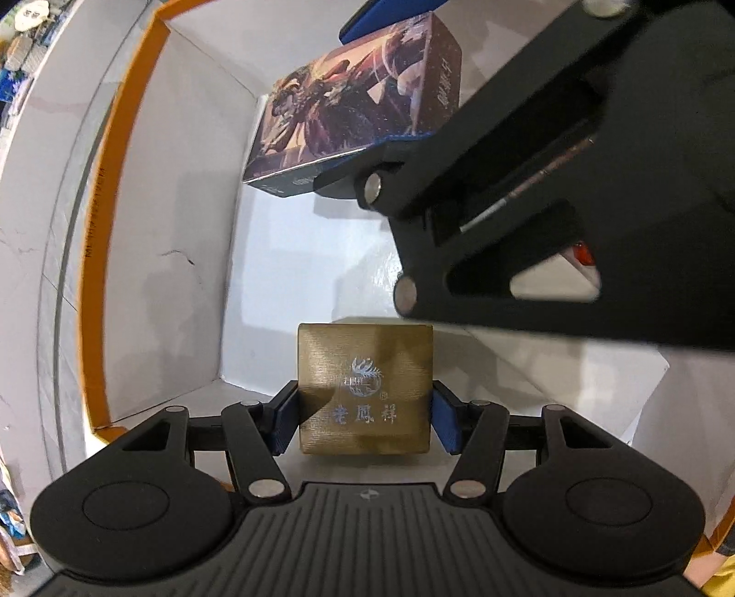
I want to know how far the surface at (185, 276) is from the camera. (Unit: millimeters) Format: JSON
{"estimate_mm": 186}
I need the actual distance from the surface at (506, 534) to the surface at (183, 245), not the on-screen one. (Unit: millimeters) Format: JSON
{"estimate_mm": 204}
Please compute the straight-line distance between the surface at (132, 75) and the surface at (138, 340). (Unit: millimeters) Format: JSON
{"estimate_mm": 142}
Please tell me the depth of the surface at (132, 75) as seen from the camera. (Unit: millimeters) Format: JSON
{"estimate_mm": 110}
